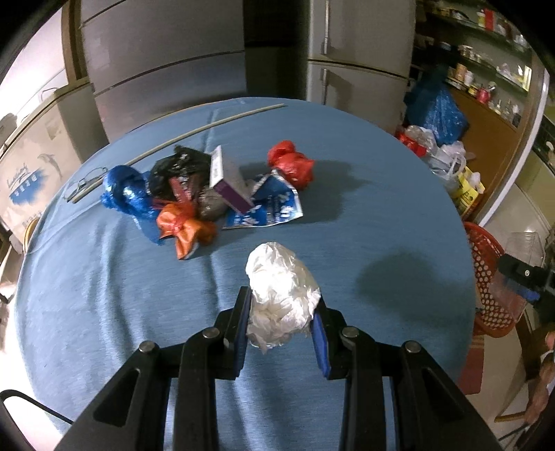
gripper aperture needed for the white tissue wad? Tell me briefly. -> To grasp the white tissue wad, the gripper must open about 3.5 cm.
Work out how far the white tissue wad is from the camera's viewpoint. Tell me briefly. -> The estimated depth of the white tissue wad from the camera is 10.2 cm.
